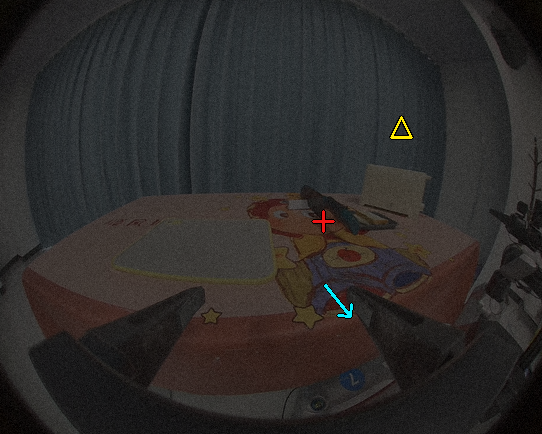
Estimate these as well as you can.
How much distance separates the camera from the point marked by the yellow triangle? 113.6 cm
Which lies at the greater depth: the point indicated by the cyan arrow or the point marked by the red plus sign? the point marked by the red plus sign
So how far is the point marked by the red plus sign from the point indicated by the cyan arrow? 26.3 cm
